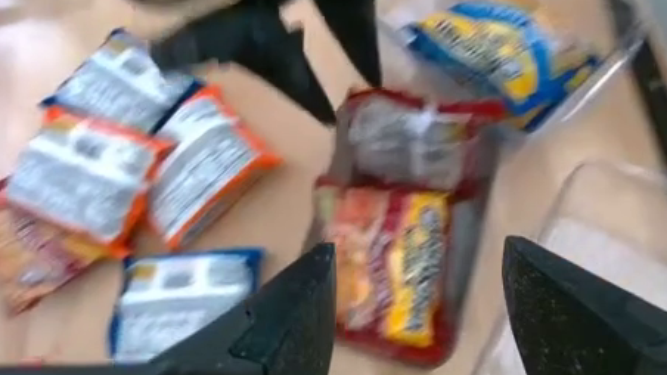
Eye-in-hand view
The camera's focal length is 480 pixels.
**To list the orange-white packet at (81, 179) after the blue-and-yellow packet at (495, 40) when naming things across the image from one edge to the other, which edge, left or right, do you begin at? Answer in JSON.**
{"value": "right"}

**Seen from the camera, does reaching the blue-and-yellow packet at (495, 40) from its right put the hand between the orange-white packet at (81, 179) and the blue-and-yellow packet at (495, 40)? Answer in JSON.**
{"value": "no"}

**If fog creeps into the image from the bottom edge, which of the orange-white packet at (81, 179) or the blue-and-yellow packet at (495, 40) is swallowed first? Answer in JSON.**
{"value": "the orange-white packet"}

